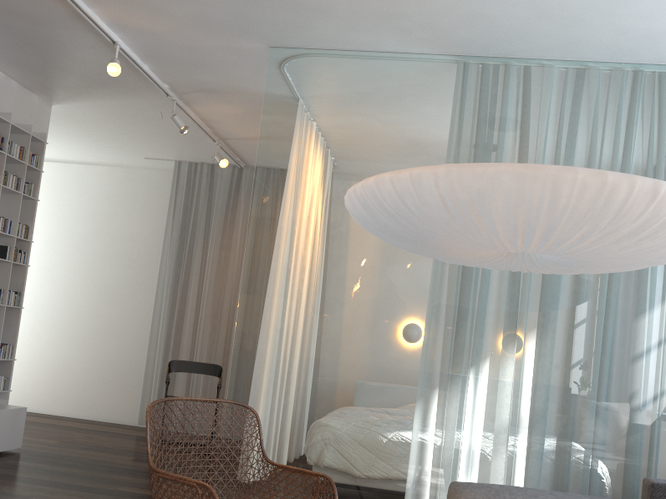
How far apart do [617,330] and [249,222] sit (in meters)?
2.16

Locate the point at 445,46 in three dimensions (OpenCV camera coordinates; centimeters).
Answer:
(64, -115, 425)

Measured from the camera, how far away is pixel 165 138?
688 cm

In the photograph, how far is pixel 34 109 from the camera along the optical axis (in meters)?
6.01

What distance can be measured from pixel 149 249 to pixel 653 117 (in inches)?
213

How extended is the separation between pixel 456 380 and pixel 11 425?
3.36 meters

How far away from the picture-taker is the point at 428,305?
13.6 feet

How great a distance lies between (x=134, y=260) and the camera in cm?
796

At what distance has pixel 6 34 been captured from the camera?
190 inches

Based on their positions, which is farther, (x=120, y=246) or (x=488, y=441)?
(x=120, y=246)

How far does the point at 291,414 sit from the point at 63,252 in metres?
4.85

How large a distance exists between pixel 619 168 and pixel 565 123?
390 mm

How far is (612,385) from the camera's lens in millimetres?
3945

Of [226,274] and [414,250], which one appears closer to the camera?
[414,250]

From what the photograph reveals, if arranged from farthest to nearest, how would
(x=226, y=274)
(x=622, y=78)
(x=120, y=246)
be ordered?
(x=120, y=246) → (x=226, y=274) → (x=622, y=78)

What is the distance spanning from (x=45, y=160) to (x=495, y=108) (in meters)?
5.77

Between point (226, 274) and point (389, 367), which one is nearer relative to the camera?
point (389, 367)

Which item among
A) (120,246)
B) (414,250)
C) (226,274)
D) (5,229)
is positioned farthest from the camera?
(120,246)

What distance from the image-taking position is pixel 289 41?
443 cm

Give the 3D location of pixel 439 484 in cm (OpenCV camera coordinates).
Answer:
(58, 129, 399)

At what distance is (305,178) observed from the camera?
438 cm

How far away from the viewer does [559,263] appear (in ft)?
9.82

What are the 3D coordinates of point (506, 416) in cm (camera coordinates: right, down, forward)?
(95, 92, 400)
